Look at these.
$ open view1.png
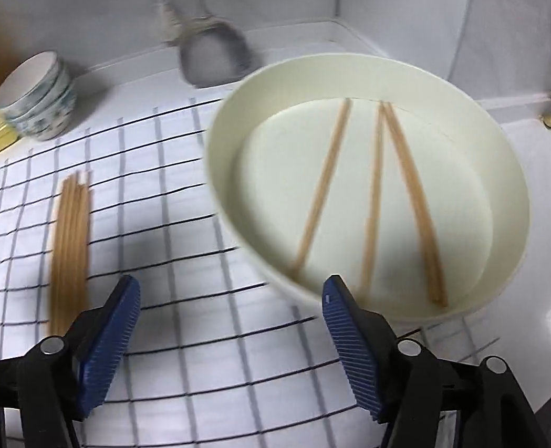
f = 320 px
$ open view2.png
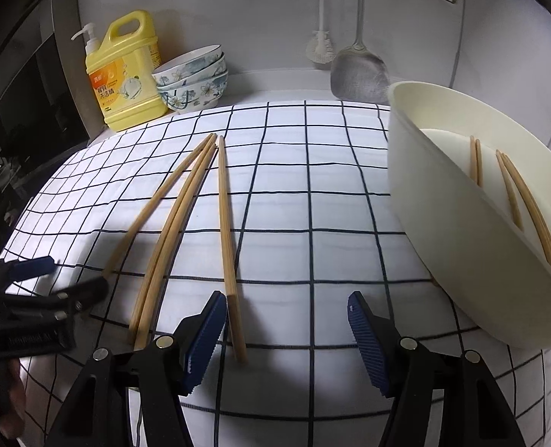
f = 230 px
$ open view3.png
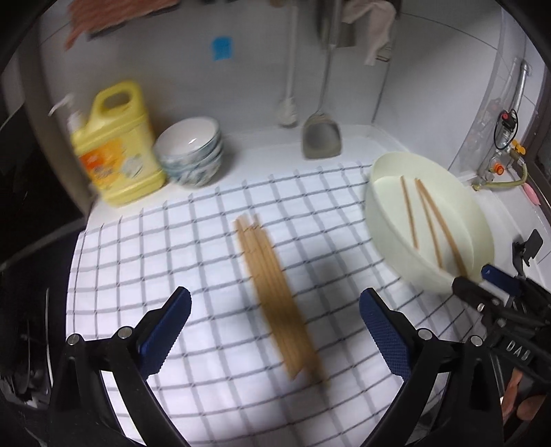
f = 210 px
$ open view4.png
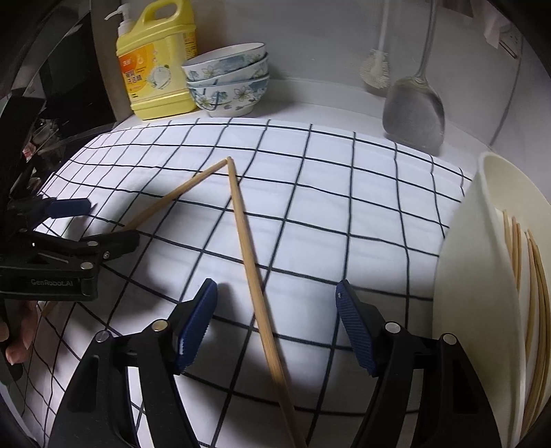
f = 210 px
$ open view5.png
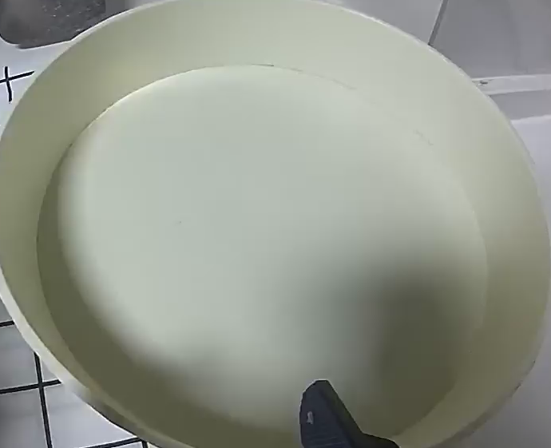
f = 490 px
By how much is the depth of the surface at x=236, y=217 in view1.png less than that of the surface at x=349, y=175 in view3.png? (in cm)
12.0 cm
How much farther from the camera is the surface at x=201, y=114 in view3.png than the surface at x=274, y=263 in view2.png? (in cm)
20.7 cm
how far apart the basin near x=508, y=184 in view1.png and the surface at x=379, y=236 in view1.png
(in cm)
Around 14.3 cm
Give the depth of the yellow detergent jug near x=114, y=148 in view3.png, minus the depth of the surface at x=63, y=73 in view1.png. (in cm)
-8.6 cm
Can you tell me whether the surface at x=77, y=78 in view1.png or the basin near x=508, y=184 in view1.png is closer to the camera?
The basin near x=508, y=184 in view1.png
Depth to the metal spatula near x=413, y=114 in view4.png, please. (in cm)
Around 19.2 cm
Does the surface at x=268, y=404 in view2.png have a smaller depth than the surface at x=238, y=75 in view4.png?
Yes
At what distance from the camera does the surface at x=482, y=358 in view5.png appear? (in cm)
Around 23.4 cm
